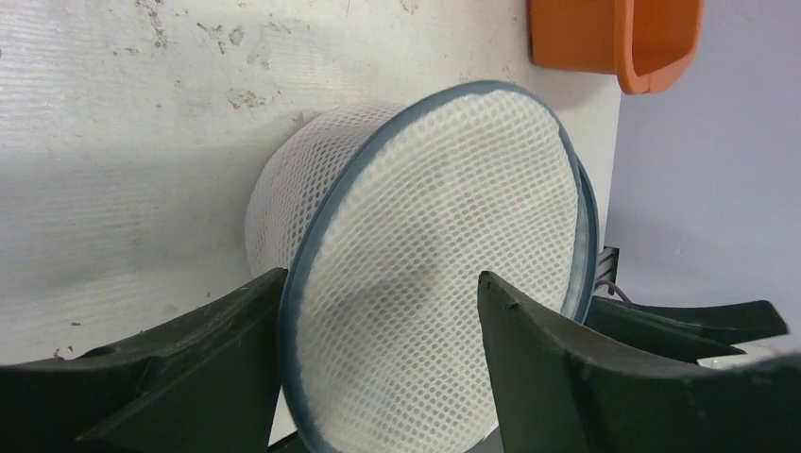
Still short of the orange bin at (629, 38) after the jaws advance 5.6 in straight ahead? Yes or no? -> yes
